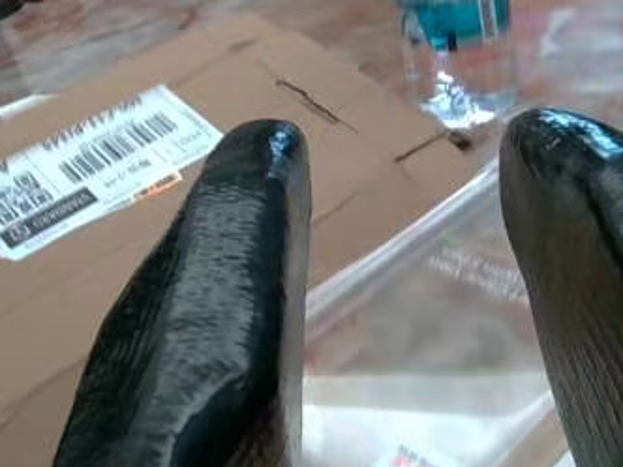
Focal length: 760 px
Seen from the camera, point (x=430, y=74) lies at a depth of 33.8 cm.
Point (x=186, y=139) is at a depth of 27.9 cm.
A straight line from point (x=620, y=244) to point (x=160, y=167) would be 21.4 cm long.
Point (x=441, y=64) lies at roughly 33.2 cm from the camera.
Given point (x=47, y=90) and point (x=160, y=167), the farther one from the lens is point (x=47, y=90).
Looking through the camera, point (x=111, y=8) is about 83.5 cm away.
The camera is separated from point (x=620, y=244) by 6.4 cm.
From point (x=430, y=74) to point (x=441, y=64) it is 0.8 cm.
